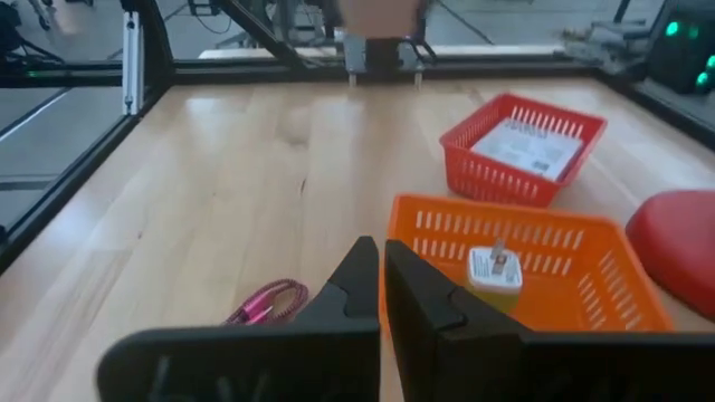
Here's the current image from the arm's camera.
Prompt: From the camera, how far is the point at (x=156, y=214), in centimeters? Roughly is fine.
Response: Roughly 34cm.

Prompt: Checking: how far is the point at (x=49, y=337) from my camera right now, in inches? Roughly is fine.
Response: Roughly 10in.

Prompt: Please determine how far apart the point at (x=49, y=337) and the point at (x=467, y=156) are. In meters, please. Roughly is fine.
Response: Roughly 0.35m.

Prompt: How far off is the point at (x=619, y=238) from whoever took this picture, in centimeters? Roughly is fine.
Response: Roughly 24cm.

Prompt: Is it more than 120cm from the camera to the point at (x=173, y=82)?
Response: No.

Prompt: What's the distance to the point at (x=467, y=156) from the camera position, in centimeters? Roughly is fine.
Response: Roughly 33cm.

